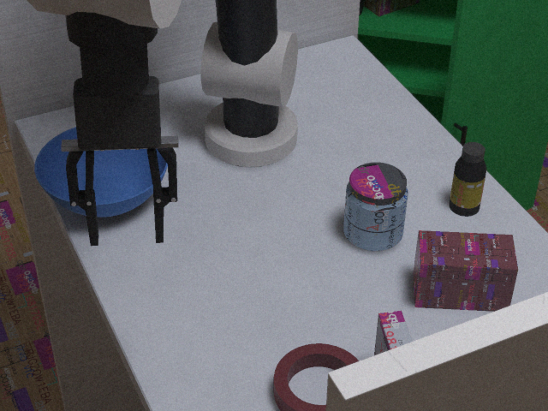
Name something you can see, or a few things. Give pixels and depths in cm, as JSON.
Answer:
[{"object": "box", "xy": [464, 271], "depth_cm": 126.9}, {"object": "bottle", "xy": [468, 181], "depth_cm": 140.8}]

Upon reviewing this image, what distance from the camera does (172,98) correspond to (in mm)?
1662

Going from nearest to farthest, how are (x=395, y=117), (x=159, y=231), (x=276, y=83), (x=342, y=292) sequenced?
1. (x=159, y=231)
2. (x=342, y=292)
3. (x=276, y=83)
4. (x=395, y=117)

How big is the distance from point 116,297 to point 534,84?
4.582ft

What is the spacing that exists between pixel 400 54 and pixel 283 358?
1.61 m

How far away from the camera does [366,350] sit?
49.74 inches

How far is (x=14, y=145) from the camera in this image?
5.411ft

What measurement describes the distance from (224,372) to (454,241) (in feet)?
1.08

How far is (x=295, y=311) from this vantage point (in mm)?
1312

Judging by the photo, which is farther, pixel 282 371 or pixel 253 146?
pixel 253 146

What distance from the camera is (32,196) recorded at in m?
1.73

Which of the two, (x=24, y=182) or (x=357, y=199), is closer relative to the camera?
(x=357, y=199)

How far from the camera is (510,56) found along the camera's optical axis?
89.52 inches

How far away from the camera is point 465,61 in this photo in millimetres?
2178

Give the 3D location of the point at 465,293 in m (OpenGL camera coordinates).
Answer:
(0.238, -0.109, -1.294)

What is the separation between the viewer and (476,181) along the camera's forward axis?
55.45 inches

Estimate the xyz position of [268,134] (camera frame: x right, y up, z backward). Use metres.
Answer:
(-0.008, 0.104, -1.532)

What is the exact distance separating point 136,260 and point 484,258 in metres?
0.45
